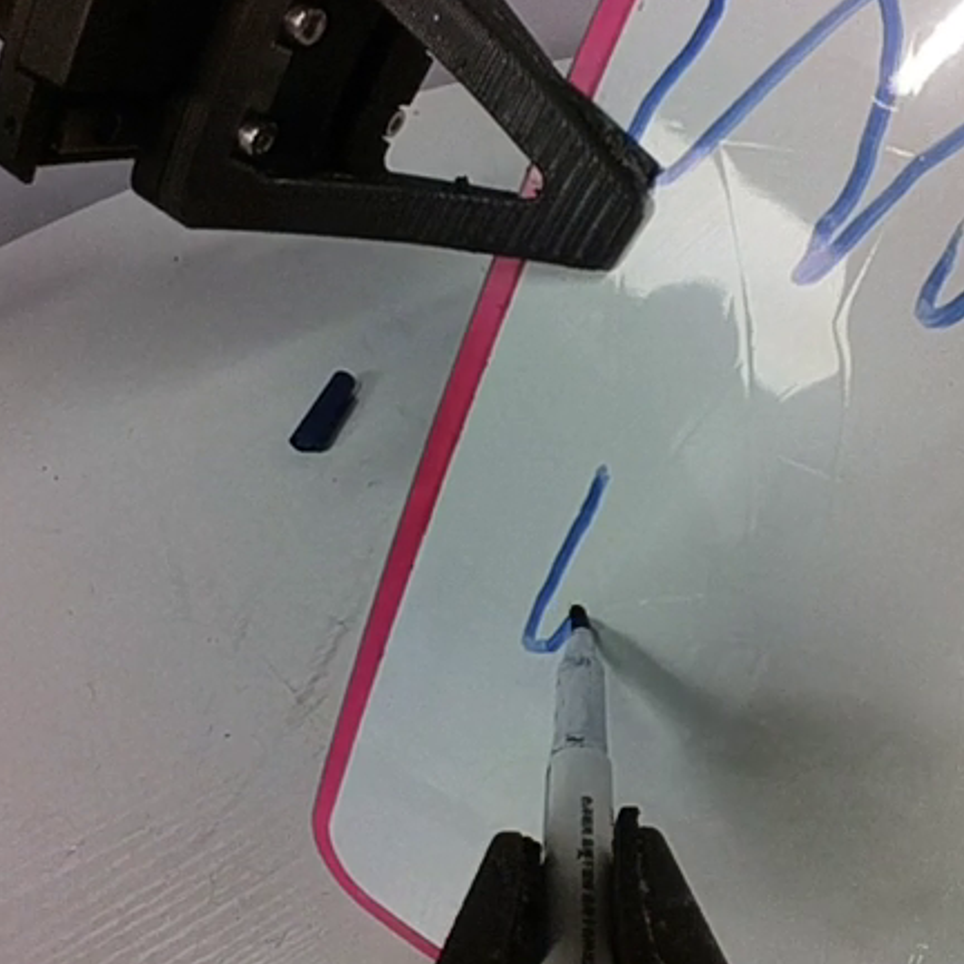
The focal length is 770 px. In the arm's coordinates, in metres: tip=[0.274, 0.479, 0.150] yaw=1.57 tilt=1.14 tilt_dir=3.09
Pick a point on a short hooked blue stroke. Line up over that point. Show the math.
Short hooked blue stroke: pixel (556, 572)
Spot straight below the gripper: (526, 941)
Error right in the image ≈ -0.003 m
Error up in the image ≈ 0.056 m
Image right, in the arm's axes = (cos(yaw), sin(yaw)) = (cos(1.57), sin(1.57)) = (0.001, 1.000)
Image up, in the arm's axes = (-sin(yaw), cos(yaw)) = (-1.000, 0.001)
Move = error right × image right + error up × image up = -0.003 × (0.001, 1.000) + 0.056 × (-1.000, 0.001) = (-0.056, -0.003) m
Goal = tip + move = (0.274, 0.479) + (-0.056, -0.003) = (0.218, 0.476) m
Length of the move = √((-0.056)² + (-0.003)²) = 0.056 m
Already lined up (within 0.02 m)? 0.056 ≥ 0.02, so no
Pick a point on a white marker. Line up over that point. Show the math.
White marker: pixel (572, 744)
Spot straight below the gripper: (526, 941)
Error right in the image ≈ -0.002 m
Error up in the image ≈ 0.018 m
Image right, in the arm's axes = (cos(yaw), sin(yaw)) = (cos(1.57), sin(1.57)) = (0.001, 1.000)
Image up, in the arm's axes = (-sin(yaw), cos(yaw)) = (-1.000, 0.001)
Move = error right × image right + error up × image up = -0.002 × (0.001, 1.000) + 0.018 × (-1.000, 0.001) = (-0.018, -0.002) m
Goal = tip + move = (0.274, 0.479) + (-0.018, -0.002) = (0.256, 0.477) m
Length of the move = √((-0.018)² + (-0.002)²) = 0.018 m
Already lined up (within 0.02 m)? 0.018 < 0.02, so yes
